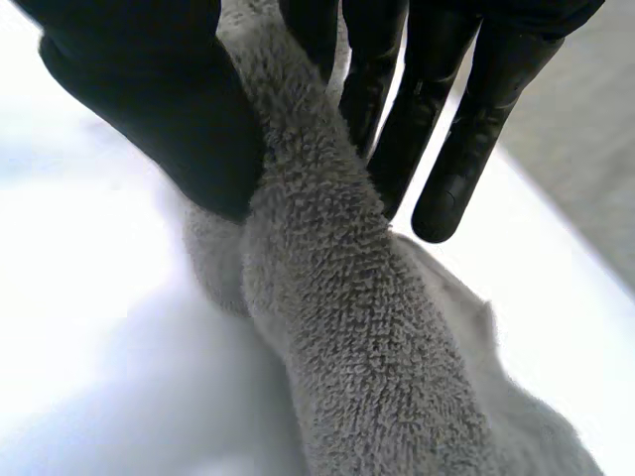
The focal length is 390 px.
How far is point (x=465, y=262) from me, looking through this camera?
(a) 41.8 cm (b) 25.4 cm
a
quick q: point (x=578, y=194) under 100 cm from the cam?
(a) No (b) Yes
b
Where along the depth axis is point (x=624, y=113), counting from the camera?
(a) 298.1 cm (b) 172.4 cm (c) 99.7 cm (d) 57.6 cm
d
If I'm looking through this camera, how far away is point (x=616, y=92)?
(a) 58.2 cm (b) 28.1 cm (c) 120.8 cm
a
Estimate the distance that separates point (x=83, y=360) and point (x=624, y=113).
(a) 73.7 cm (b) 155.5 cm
a
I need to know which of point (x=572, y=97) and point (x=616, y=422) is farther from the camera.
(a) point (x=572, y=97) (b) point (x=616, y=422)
a
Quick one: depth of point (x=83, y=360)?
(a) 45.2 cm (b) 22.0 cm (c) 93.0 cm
b
